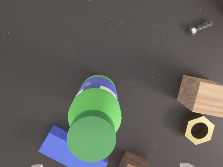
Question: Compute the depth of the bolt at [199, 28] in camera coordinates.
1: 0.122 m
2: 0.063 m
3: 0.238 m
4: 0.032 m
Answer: 3

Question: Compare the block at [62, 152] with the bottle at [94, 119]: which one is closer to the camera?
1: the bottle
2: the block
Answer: 1

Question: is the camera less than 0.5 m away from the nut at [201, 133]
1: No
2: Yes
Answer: 2

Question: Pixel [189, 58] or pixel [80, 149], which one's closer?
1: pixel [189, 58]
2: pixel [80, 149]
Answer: 2

